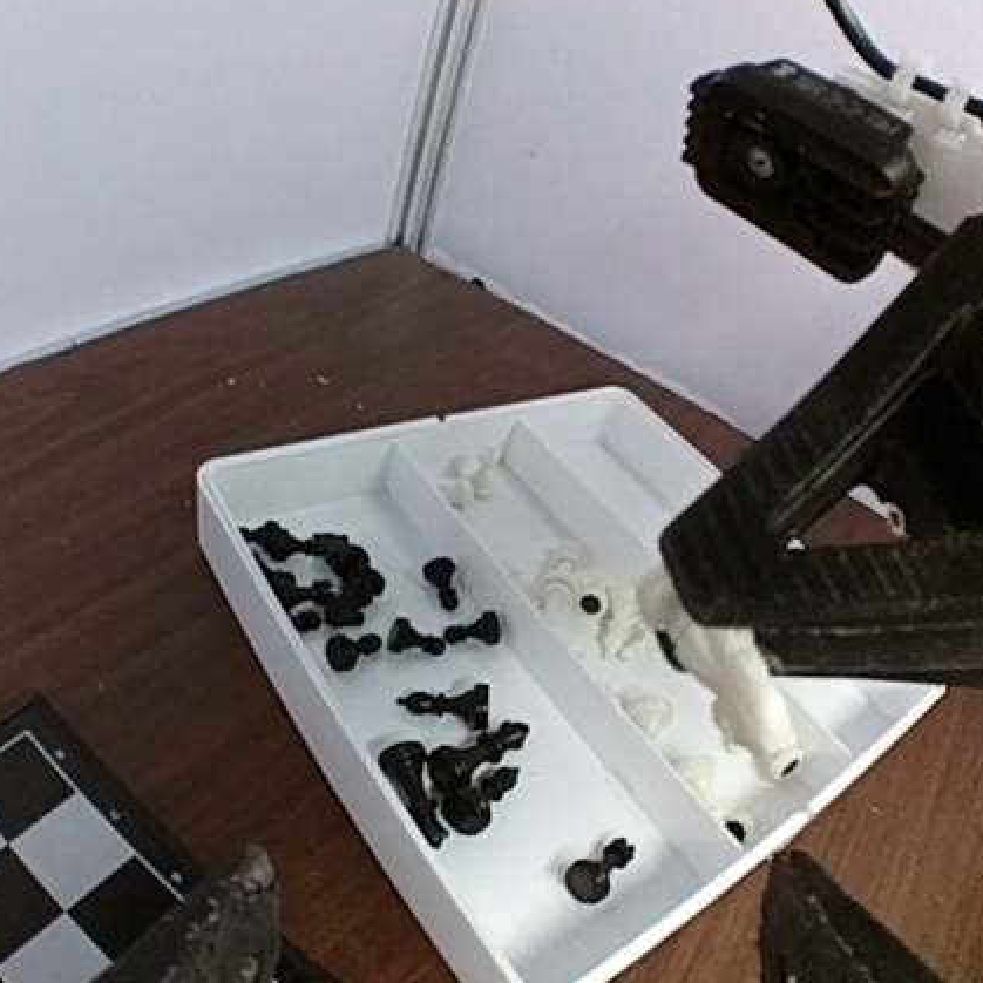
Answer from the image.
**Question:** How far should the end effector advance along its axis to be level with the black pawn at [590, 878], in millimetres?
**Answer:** Around 114 mm to go.

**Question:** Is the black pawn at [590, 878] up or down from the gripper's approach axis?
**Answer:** Shift down.

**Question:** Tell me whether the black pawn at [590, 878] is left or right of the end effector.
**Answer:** Should be right.

